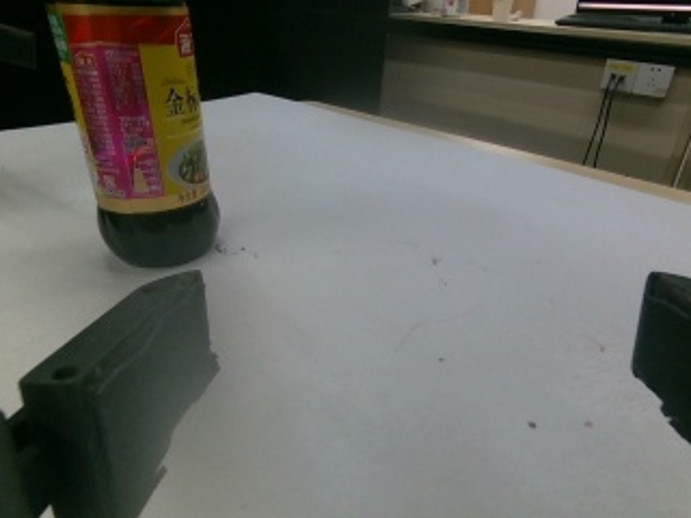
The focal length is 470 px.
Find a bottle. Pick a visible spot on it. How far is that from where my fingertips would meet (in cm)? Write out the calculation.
Where the fingertips would meet: at (414, 285), depth ≈ 11.2 cm
Bottle: at (143, 139), depth ≈ 22.7 cm
Ahead = object depth - fingertip depth = 22.7 - 11.2 = 11.5 cm
Right of the fingertips ≈ -12.2 cm
Down from the fingertips ≈ -6.4 cm
Distance = √(ahead² + right² + down²) = √(11.5² + (-12.2)² + (-6.4)²) = 17.9 cm
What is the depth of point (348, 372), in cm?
20.0
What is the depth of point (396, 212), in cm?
34.6
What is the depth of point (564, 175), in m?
0.436
